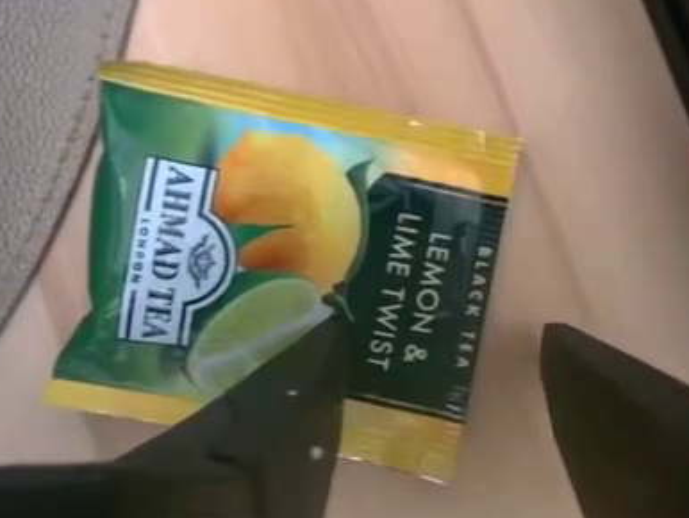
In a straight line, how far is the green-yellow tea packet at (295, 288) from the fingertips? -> That's about 3.1 cm.
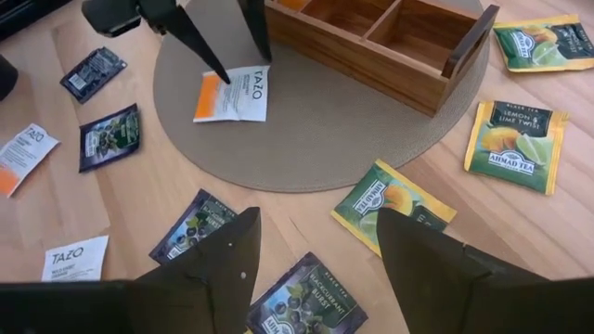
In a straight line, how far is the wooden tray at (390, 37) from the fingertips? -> That's about 26.1 cm.
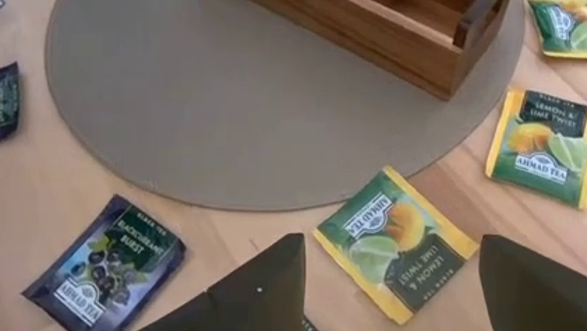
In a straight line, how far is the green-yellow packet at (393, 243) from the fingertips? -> That's about 16.0 cm.
